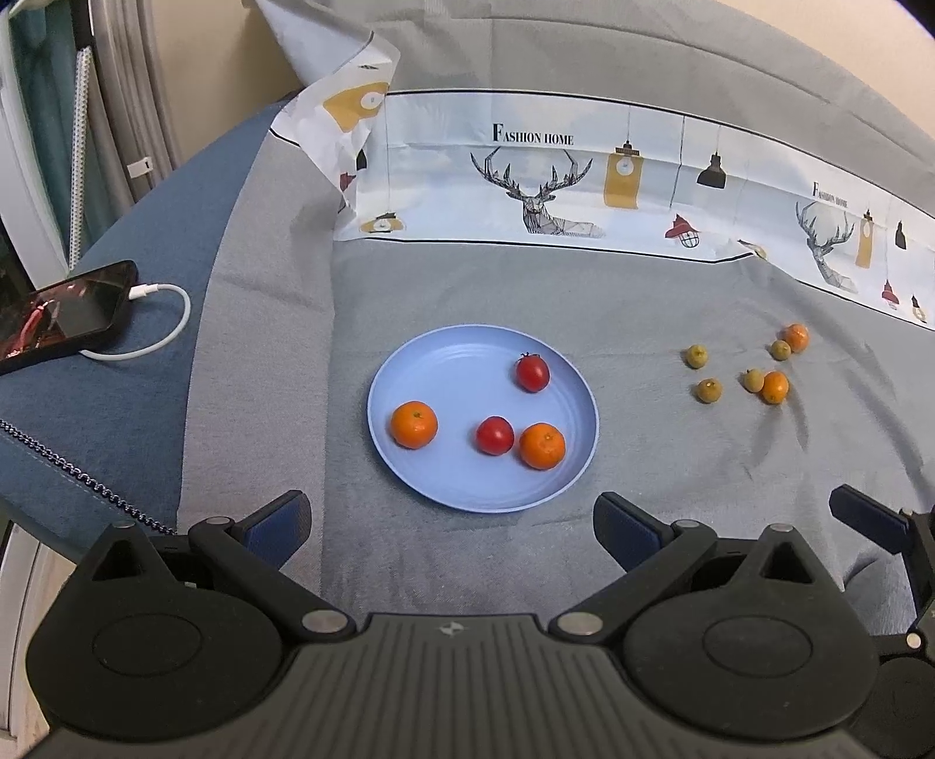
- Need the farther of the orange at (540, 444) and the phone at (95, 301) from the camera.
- The orange.
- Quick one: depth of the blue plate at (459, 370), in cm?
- Approx. 40.2cm.
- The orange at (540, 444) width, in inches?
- Approx. 1.4in.
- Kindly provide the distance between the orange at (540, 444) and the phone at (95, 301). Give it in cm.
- Approx. 34.4cm.
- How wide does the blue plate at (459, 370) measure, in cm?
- Approx. 19.2cm.
